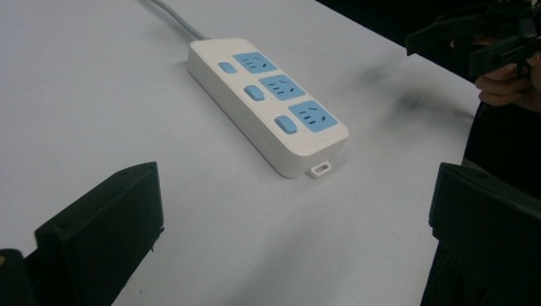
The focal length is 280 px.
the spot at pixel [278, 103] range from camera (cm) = 23
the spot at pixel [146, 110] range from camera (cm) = 23
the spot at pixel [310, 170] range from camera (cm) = 22
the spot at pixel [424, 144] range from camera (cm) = 31
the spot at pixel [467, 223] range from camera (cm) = 7
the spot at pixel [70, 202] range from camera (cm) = 16
